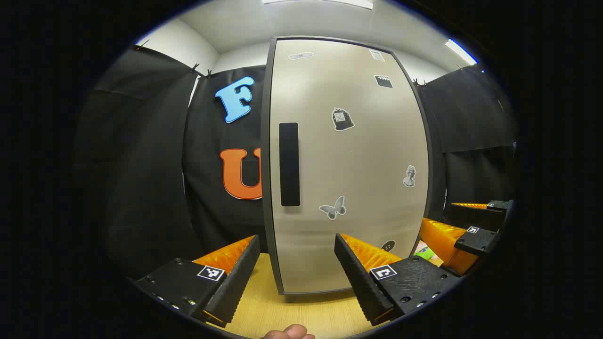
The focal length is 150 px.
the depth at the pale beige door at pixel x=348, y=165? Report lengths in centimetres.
Somewhere near 25.2 cm.

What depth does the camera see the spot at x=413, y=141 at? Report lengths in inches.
Maybe 10.1 in.

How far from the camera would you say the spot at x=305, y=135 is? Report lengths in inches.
Roughly 9.8 in.

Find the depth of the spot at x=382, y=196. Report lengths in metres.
About 0.254 m from the camera.

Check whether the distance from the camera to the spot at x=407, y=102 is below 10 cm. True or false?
false

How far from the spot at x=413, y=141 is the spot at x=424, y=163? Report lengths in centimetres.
Around 6.5 cm.

